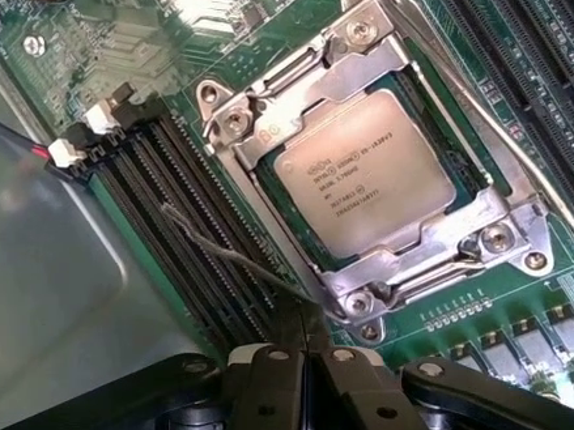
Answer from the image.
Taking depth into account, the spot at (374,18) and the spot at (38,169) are 12.5 cm apart.
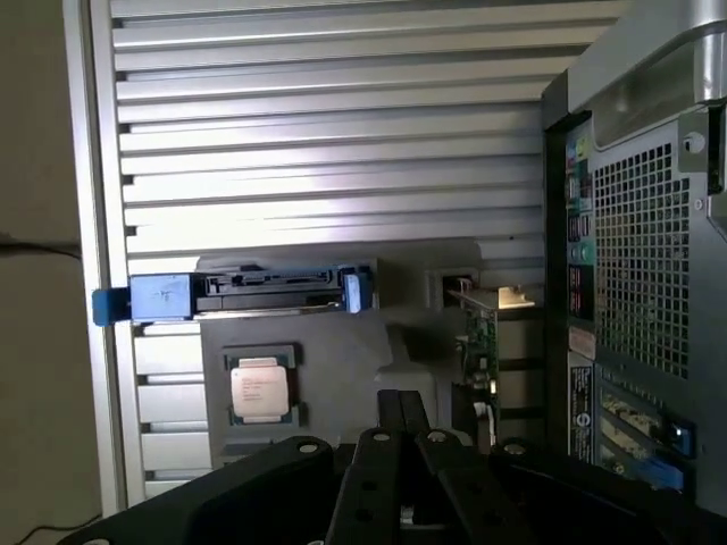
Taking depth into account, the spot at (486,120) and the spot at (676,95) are 14.6 cm apart.
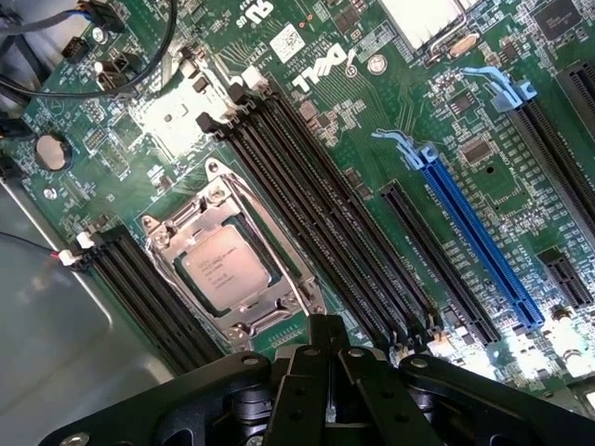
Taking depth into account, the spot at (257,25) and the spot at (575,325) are 20.4 cm apart.
